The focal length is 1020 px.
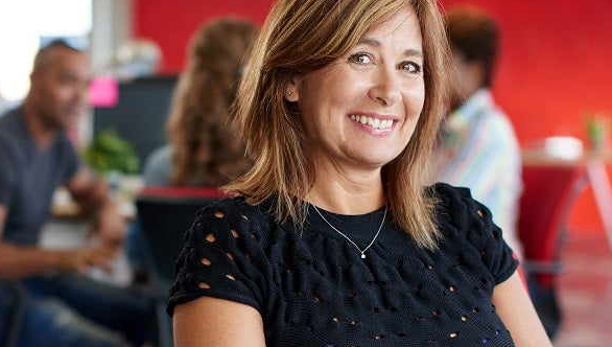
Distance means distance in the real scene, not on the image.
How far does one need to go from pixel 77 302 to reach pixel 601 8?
26.0 ft

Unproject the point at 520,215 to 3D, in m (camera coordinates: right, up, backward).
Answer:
(0.76, -0.15, -3.64)

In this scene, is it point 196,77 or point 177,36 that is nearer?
point 196,77

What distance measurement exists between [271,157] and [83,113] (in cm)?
202

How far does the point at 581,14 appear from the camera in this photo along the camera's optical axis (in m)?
10.1

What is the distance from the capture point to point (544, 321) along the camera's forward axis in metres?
3.04

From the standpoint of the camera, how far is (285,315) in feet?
4.49

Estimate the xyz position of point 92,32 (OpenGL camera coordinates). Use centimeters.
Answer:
(-219, 144, -1042)

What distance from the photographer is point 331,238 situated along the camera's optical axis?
147 centimetres

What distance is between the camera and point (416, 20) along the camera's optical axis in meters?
1.50

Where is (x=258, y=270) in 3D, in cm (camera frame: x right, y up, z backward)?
(-6, -13, -138)

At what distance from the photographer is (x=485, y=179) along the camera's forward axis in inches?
122

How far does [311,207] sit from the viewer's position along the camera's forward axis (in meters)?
1.50

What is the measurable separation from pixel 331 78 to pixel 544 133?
8948mm

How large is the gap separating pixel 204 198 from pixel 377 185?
1.06m

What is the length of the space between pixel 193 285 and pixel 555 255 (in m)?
2.33

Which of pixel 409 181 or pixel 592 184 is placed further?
pixel 592 184

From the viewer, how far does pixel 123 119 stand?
189 inches

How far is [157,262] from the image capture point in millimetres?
2755

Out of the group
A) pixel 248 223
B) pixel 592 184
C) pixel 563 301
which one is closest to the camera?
pixel 248 223

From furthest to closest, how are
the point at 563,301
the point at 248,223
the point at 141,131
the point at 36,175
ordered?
the point at 563,301
the point at 141,131
the point at 36,175
the point at 248,223

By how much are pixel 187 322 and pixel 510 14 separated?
922 centimetres
